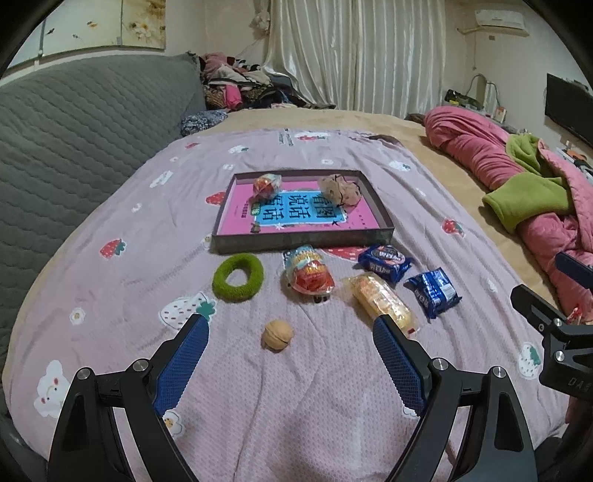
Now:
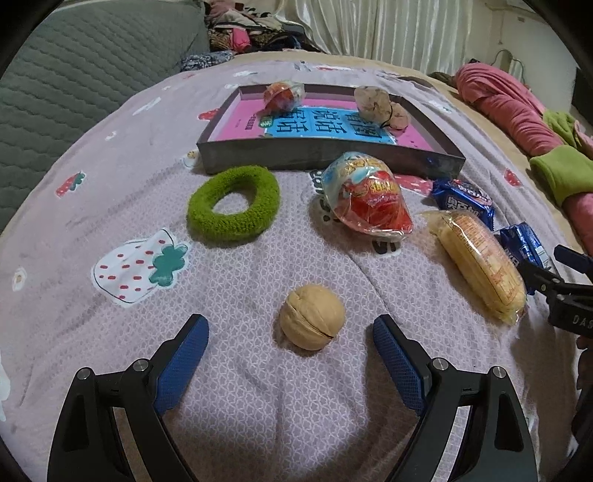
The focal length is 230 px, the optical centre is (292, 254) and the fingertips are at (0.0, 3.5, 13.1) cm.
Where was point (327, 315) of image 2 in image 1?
[282, 331]
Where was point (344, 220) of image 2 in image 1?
[295, 288]
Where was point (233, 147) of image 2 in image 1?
[235, 238]
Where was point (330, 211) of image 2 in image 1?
[289, 282]
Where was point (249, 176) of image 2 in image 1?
[246, 260]
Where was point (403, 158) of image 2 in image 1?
[347, 234]
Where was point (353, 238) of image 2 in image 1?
[302, 295]
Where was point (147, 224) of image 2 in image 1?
[188, 288]
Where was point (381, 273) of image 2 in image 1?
[315, 313]
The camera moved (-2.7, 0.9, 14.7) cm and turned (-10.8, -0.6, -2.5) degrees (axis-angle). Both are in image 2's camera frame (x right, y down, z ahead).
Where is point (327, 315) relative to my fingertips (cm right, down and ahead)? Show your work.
Same point in image 1: (282, 331)
Lens distortion: small
With the camera's turn undone = (282, 331) rotated by (10.8, 0.6, 2.5) degrees = (283, 285)
Parallax in x = 283 - 327 = -44 px
Pixels from centre = 283 - 292 = -9 px
Depth = (focal length * move right - pixels from centre * move ahead) / parallax = (230 * (-2.7) - (-9) * 14.7) / (-44) = (-621 - (-132.3)) / (-44) = -488.7 / (-44) = 11.1 cm
Right of the camera ~ 1.7 cm
Down from the camera ~ 3.1 cm
From the fingertips = (right, down, depth) - fingertips = (1.7, 3.1, 11.1) - (0.0, 3.5, 13.1) = (1.7, -0.4, -2.0) cm
Is that point where the fingertips would close? yes
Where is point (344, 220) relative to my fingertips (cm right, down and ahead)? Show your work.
Same point in image 1: (295, 288)
Lens distortion: small
With the camera's turn undone = (295, 288) rotated by (10.8, 0.6, 2.5) degrees = (297, 245)
Parallax in x = 297 - 344 = -47 px
Pixels from centre = 297 - 292 = 5 px
Depth = (focal length * move right - pixels from centre * move ahead) / parallax = (230 * (-2.7) - 5 * 14.7) / (-47) = (-621 - 73.5) / (-47) = -694.5 / (-47) = 14.8 cm
Right of the camera = (x - centre x) * depth / focal length = (344 - 292) * 14.8 / 230 = 3.3 cm
Down from the camera = (y - centre y) * depth / focal length = (220 - 254) * 14.8 / 230 = -2.2 cm
From the fingertips = (right, down, depth) - fingertips = (3.3, -2.2, 14.8) - (0.0, 3.5, 13.1) = (3.3, -5.7, 1.7) cm
Is that point where the fingertips would close? no
